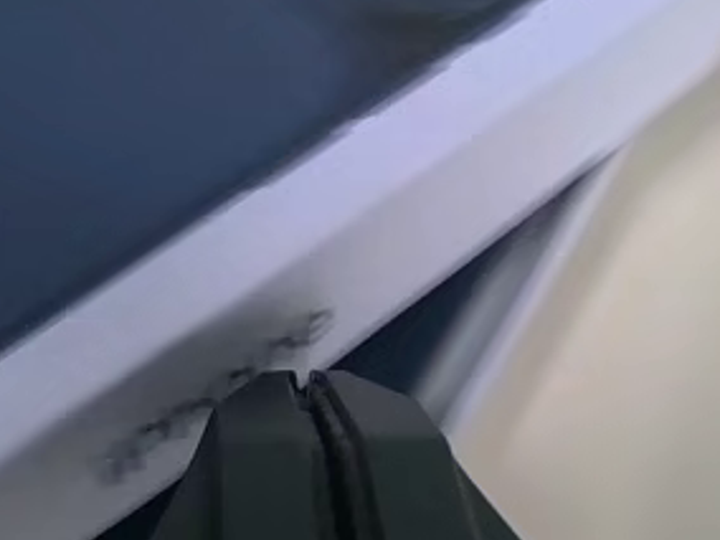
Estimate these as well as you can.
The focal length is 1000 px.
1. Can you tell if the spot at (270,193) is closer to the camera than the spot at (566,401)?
Yes.
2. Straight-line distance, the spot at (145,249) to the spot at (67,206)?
0.9 centimetres.
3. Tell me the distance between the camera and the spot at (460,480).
7.3 centimetres.
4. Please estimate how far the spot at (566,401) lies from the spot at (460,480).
6.2 centimetres.
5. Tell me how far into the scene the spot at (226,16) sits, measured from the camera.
10.1 centimetres.
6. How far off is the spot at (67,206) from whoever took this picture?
8.9 centimetres.
